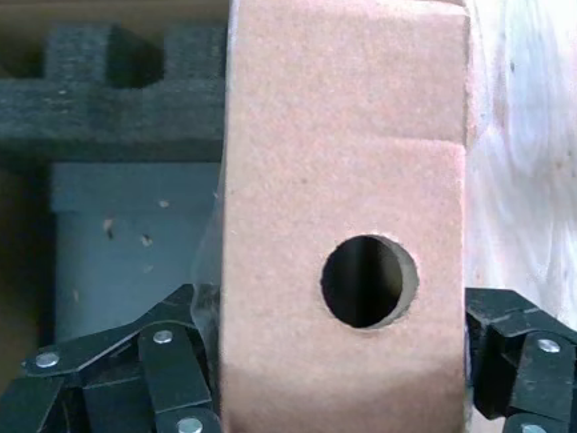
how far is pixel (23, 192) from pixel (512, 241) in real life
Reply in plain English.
Roughly 41.8 cm in a straight line.

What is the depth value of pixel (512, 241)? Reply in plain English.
Somewhere near 47.7 cm.

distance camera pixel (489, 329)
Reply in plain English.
Its depth is about 12.2 cm.

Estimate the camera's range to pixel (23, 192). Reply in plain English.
Looks like 51.0 cm.

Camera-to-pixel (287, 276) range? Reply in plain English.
The camera is 11.5 cm from pixel (287, 276).

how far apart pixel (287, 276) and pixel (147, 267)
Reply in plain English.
approx 37.7 cm

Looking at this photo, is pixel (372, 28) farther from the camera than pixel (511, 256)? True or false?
false

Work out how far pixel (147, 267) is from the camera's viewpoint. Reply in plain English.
I'd estimate 47.3 cm.

